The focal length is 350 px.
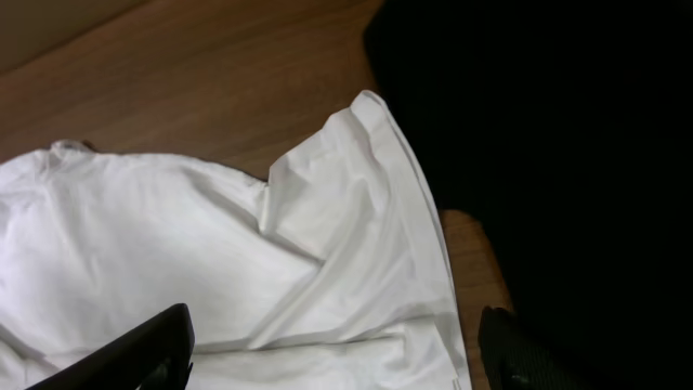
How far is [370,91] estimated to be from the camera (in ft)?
1.10

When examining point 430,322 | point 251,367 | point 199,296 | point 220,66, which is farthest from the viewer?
point 220,66

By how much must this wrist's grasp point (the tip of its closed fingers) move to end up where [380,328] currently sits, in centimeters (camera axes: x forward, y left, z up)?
(22.0, -3.4, -8.6)

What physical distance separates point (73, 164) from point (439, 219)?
44.7cm

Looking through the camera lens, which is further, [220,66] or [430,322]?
[220,66]

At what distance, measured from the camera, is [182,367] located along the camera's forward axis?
3.49 inches

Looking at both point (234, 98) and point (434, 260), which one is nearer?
point (434, 260)

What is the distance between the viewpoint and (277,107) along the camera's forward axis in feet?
1.22

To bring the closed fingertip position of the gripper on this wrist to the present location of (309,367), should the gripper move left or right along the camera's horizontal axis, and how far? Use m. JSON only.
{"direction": "left", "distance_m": 0.032}

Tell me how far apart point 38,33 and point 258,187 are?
0.37 m

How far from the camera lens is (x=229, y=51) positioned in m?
0.40

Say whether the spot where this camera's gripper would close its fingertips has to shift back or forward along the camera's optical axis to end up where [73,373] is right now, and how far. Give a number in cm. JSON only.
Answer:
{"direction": "back", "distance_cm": 3.6}

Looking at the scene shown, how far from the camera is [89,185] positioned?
425 millimetres

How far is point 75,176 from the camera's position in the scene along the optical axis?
1.422 feet

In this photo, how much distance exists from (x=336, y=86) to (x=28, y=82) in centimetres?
44.2

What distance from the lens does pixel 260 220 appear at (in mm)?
359

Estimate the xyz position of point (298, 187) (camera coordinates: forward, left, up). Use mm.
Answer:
(353, 45, 6)

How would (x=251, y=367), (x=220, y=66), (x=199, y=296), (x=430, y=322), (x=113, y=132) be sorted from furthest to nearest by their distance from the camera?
(x=113, y=132) → (x=220, y=66) → (x=199, y=296) → (x=251, y=367) → (x=430, y=322)

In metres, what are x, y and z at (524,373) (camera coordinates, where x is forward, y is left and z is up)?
(0.075, -0.039, -0.038)

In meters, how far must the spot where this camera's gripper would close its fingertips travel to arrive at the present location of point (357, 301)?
0.24

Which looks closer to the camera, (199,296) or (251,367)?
(251,367)

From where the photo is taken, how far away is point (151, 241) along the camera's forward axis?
1.282ft

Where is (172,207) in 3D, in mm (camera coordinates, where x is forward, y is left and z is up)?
(389, 190, -15)

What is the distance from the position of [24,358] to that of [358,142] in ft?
1.55

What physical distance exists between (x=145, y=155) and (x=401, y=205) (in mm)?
302

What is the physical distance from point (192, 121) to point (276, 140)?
0.11m

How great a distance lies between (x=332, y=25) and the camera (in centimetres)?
36.7
